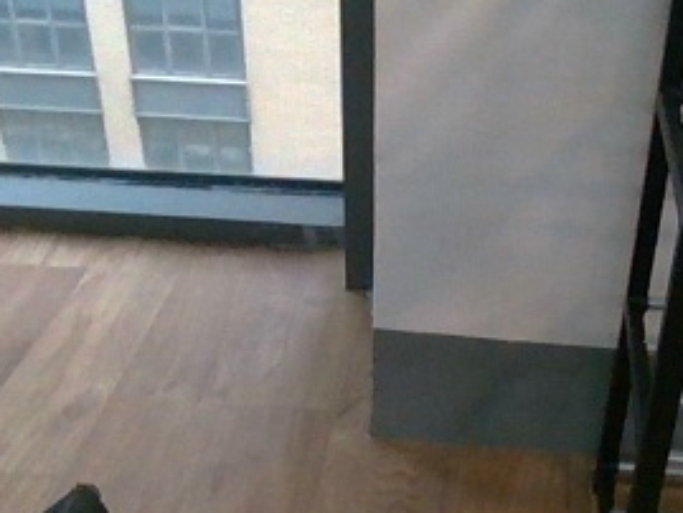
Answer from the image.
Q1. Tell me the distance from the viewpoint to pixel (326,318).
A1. 1059 mm

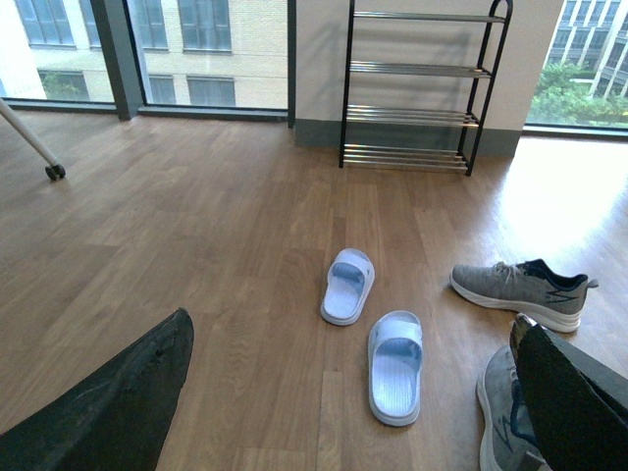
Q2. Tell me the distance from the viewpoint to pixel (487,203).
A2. 1287 mm

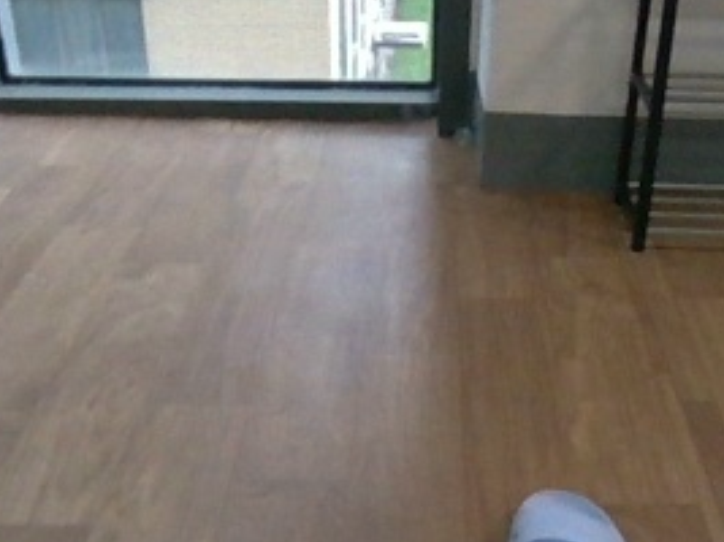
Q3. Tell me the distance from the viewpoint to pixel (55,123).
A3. 1912 mm

